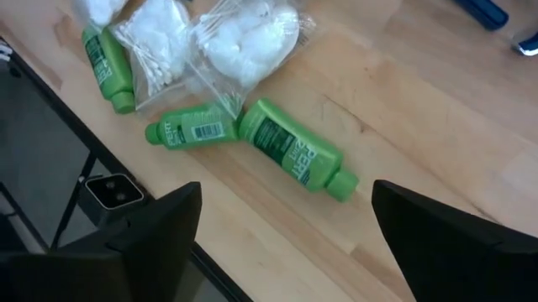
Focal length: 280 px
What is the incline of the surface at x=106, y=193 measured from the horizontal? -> 82 degrees
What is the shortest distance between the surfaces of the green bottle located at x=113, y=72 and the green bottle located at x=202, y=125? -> 35 mm
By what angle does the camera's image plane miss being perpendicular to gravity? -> 24 degrees
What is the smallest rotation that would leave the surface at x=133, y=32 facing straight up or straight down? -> 6 degrees
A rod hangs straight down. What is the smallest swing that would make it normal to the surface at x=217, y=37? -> 11 degrees
